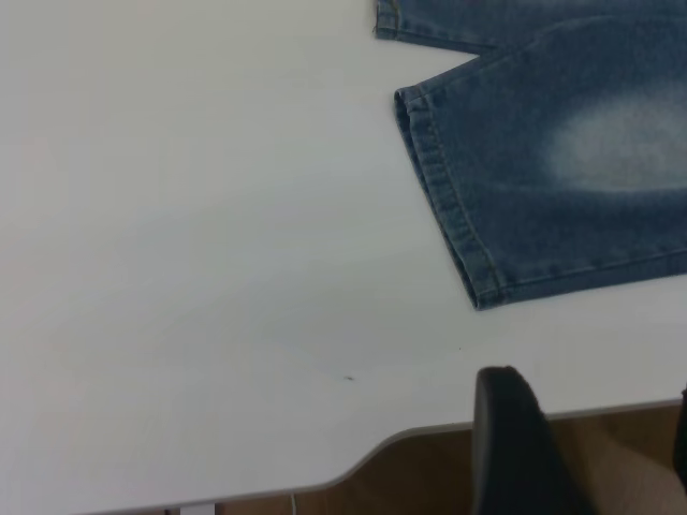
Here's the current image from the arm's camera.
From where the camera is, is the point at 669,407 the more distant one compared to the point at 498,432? Yes.
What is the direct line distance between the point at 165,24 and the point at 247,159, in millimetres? 136 millimeters.
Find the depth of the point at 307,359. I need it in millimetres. 403 millimeters.
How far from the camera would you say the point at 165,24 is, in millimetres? 495 millimeters.
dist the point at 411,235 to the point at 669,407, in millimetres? 182 millimeters.
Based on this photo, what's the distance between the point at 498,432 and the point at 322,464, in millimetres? 309 millimeters.
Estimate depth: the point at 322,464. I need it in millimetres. 392 millimeters.
